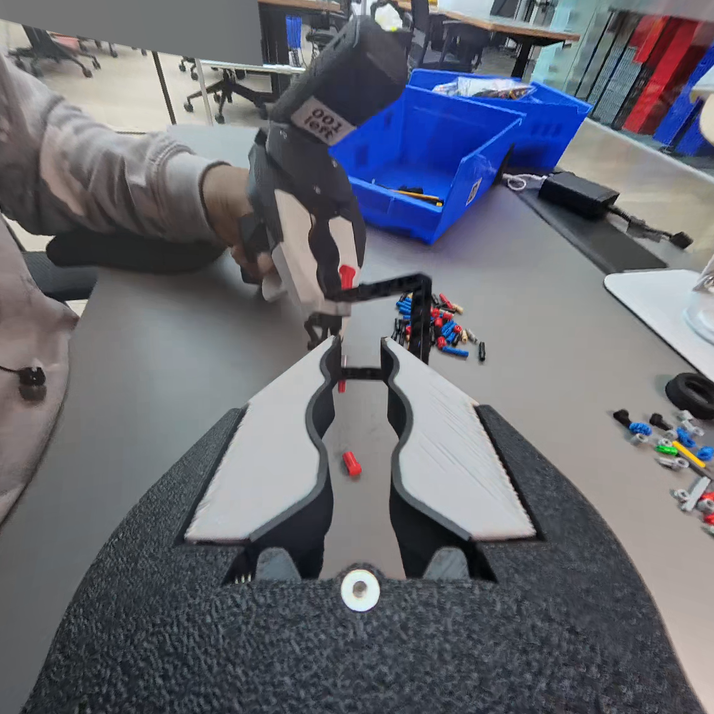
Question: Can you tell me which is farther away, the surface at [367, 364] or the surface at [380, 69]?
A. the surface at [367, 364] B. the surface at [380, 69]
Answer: A

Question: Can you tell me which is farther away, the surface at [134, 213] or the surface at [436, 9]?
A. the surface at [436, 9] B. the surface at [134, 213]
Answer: A

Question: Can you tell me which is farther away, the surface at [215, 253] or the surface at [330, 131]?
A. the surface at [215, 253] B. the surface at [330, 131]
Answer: A

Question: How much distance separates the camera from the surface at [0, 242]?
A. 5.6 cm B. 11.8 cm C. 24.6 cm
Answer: C

